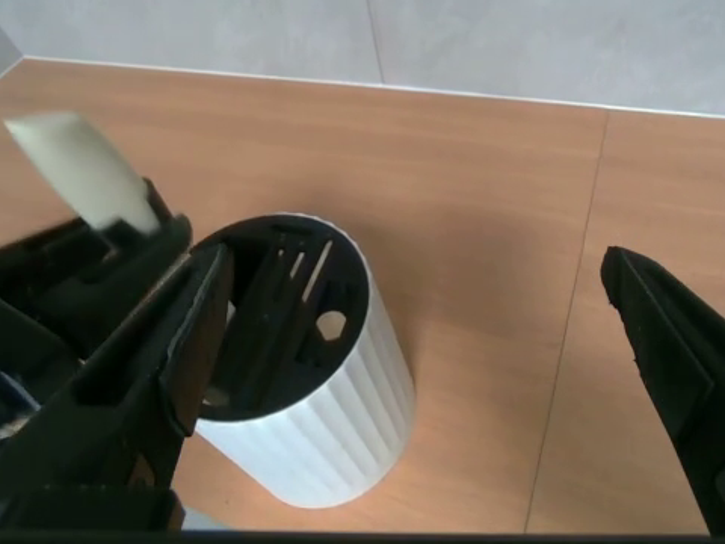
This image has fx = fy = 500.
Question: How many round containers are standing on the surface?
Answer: There is one round container on the surface.

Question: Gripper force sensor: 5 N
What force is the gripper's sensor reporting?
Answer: The gripper's sensor is reporting a force of 5 N.

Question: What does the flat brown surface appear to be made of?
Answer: It seems to be made of wood or a wood-look laminate.

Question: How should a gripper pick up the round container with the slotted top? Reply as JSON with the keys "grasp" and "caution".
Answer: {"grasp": "close the jaws around the outer sides", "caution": "keep it upright so nothing falls out of the slots"}

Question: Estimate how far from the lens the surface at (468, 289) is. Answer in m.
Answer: 0.492

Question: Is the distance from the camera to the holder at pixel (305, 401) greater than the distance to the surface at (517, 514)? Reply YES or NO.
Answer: NO

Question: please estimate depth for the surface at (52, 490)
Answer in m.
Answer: 0.061

